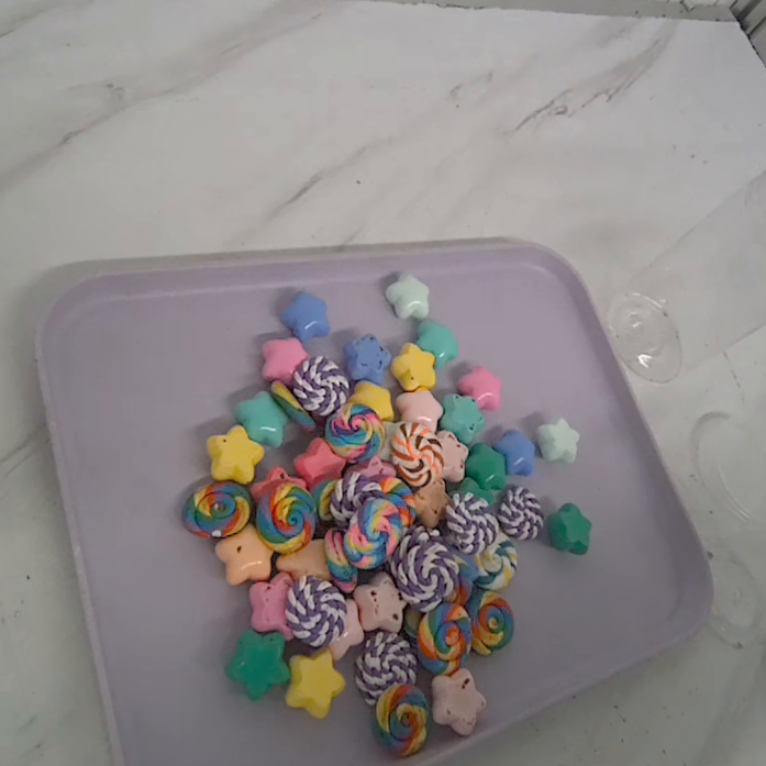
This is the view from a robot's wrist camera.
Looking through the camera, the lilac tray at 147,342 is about 31.6 centimeters away.
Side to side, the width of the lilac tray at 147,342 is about 22.2 centimeters.
